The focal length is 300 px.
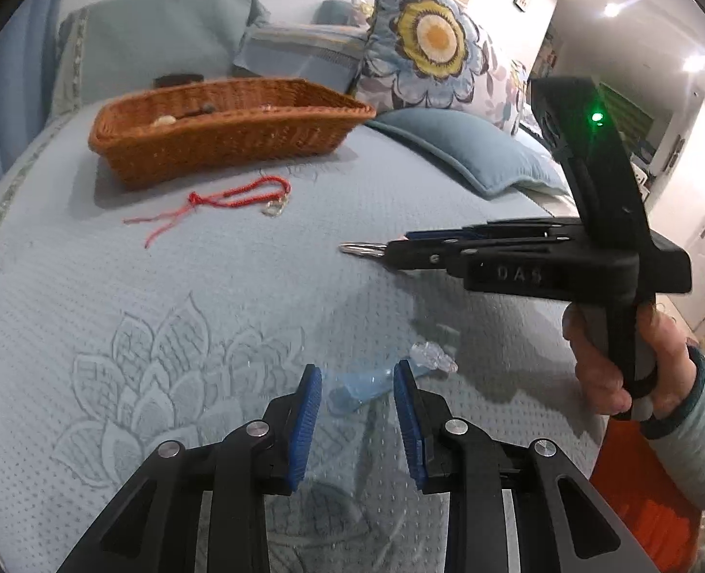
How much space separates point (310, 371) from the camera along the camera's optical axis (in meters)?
0.112

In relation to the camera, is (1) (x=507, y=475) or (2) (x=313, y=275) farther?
(2) (x=313, y=275)

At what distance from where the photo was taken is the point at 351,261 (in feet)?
0.639

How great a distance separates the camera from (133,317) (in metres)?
0.127

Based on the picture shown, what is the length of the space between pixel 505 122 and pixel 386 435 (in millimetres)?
864

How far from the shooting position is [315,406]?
104 mm

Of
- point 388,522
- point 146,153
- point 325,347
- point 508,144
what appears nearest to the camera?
point 388,522

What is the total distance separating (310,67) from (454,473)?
792mm

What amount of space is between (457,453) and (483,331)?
0.128 m

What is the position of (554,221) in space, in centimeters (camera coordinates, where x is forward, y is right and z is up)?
(15.3, 12.6, 4.2)

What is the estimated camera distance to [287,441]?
75mm

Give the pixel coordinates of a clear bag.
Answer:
[359, 387]

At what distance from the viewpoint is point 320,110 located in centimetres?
24.3

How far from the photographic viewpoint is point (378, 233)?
225 mm

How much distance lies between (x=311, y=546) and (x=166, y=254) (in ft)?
0.585

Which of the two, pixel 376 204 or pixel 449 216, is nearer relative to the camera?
pixel 376 204

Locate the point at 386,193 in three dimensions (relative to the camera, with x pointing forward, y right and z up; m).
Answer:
(0.279, 0.032, 0.091)

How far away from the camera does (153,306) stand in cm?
13.5
